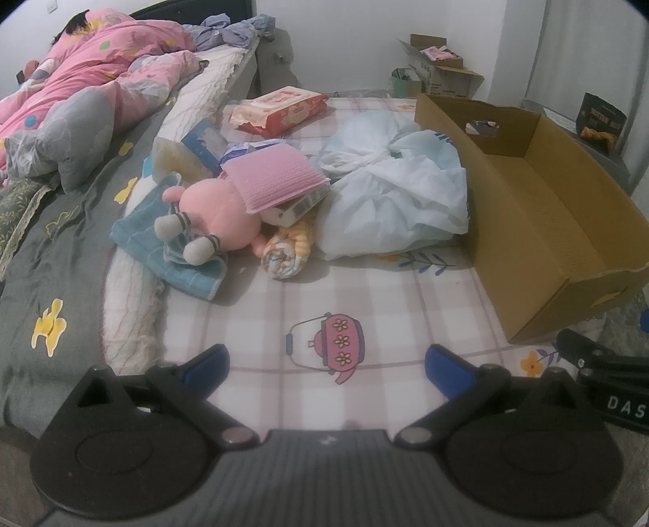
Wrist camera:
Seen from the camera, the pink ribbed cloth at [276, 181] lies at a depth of 292 millimeters.
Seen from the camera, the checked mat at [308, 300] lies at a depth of 322 millimeters.
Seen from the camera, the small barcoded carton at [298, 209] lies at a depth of 316 millimeters.
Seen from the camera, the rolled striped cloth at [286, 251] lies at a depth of 310 millimeters.
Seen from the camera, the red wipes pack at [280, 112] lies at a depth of 514 millimeters.
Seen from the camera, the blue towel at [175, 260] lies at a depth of 288 millimeters.
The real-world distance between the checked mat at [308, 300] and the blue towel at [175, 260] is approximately 150 millimeters.
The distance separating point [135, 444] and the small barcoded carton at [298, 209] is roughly 289 millimeters.
